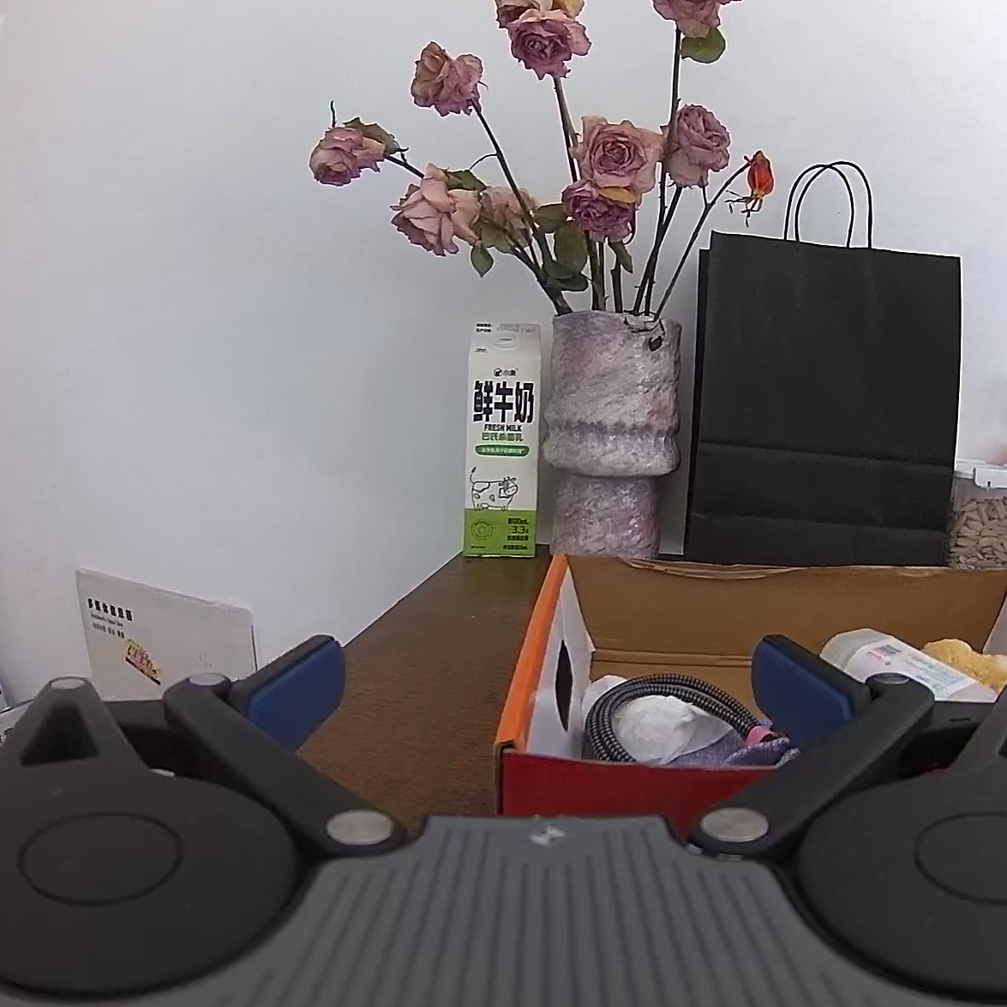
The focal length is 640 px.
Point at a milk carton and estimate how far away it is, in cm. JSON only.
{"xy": [504, 356], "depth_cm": 61.3}
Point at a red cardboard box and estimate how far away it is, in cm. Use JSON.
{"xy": [604, 614], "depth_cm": 39.7}
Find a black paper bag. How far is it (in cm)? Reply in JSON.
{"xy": [828, 351], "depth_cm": 54.3}
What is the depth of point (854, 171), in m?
0.596
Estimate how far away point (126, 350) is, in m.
0.819
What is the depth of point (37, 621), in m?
0.963
